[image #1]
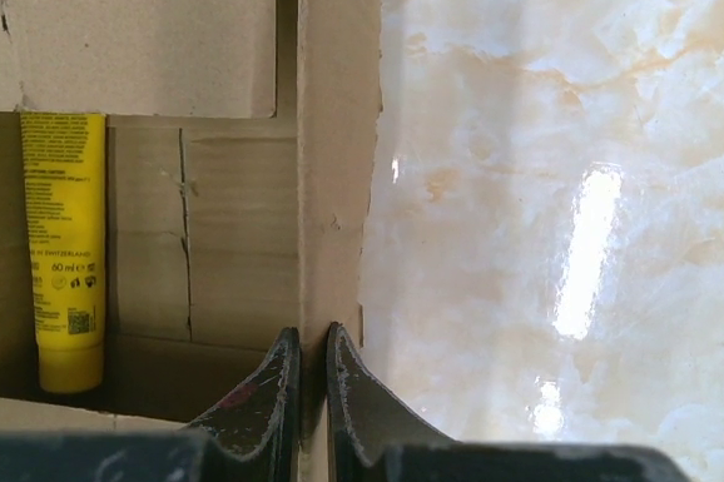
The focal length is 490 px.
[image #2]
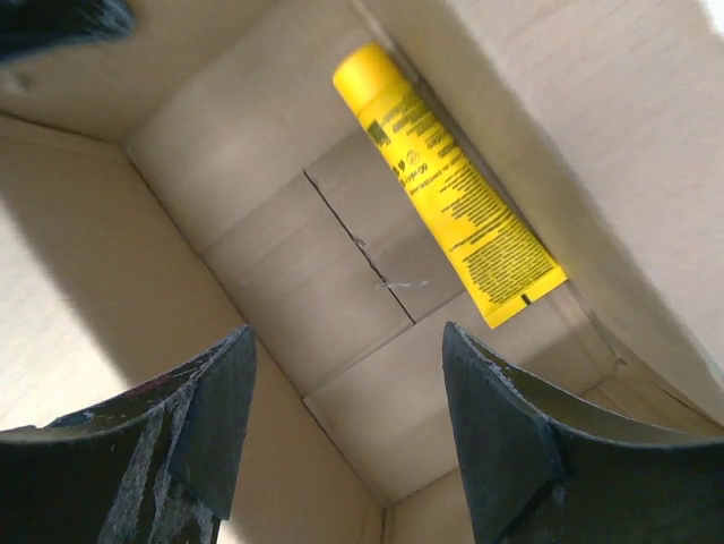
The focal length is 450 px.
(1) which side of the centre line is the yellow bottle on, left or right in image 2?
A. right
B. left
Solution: A.
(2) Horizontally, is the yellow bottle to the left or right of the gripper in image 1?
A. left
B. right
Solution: A.
